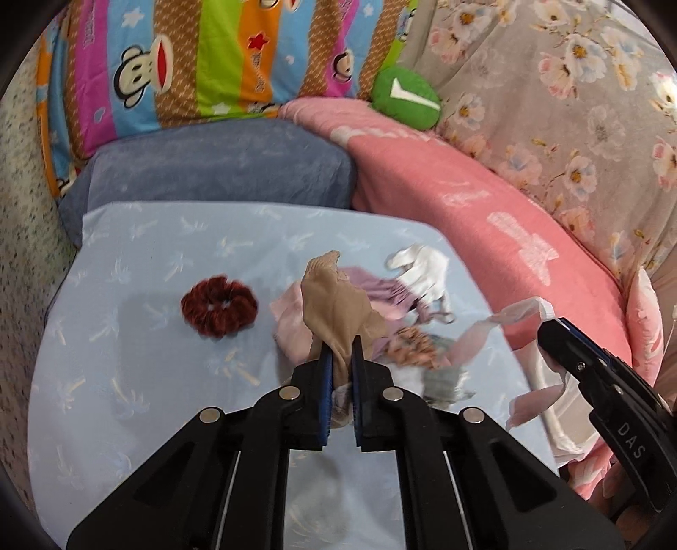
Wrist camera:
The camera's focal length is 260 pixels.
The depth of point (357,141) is 67.0 cm.
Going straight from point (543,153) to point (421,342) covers 103.2 cm.
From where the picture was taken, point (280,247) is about 35.0 cm away.
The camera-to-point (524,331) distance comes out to 44.2 cm.
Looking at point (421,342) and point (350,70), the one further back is point (350,70).
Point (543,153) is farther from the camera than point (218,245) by 40.4 cm.
